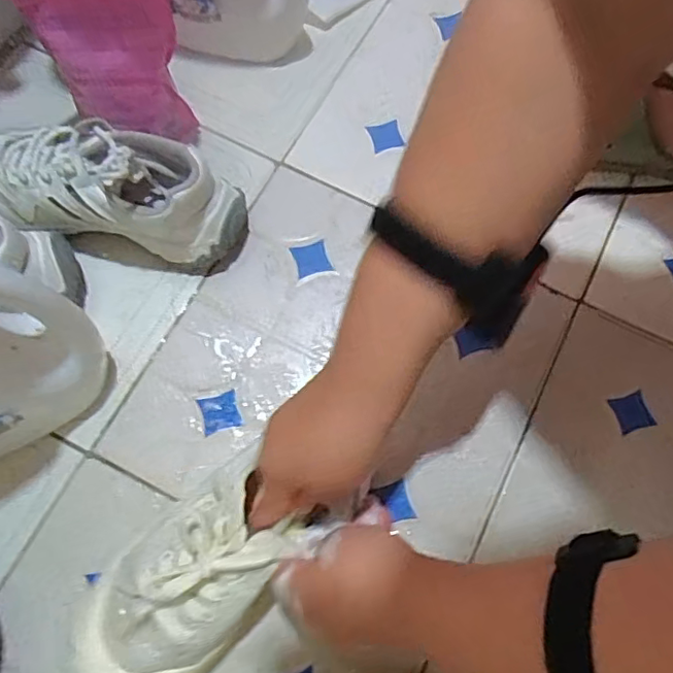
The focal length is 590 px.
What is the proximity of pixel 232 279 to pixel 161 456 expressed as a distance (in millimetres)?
158

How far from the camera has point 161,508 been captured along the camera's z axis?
1.521 ft

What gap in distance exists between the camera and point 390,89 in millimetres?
583

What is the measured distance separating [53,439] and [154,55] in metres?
0.313

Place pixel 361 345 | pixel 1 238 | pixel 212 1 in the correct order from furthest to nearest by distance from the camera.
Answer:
pixel 212 1 > pixel 1 238 > pixel 361 345

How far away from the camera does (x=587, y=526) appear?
0.446 metres

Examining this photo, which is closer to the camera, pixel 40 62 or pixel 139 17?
pixel 139 17

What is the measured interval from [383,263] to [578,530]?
282 millimetres

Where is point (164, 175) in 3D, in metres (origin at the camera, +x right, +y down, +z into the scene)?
(-0.144, -0.136, 0.504)

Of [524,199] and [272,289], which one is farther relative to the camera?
[272,289]

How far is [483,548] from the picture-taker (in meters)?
0.446

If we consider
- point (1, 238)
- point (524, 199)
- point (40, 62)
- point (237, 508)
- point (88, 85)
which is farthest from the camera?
point (40, 62)

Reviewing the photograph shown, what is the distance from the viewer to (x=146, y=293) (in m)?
0.522

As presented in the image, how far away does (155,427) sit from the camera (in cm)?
48.4

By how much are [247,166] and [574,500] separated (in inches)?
15.95

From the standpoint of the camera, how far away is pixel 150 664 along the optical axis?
0.386 m

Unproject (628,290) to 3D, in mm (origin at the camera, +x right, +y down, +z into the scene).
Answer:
(261, -42, 518)

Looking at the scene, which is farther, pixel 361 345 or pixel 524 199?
pixel 361 345

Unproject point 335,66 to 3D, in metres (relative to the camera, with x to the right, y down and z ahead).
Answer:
(0.000, -0.270, 0.589)

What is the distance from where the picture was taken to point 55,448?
0.477 meters

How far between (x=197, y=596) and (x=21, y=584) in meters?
0.157

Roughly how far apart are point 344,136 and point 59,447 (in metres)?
0.371

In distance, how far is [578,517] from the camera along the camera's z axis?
1.471 feet
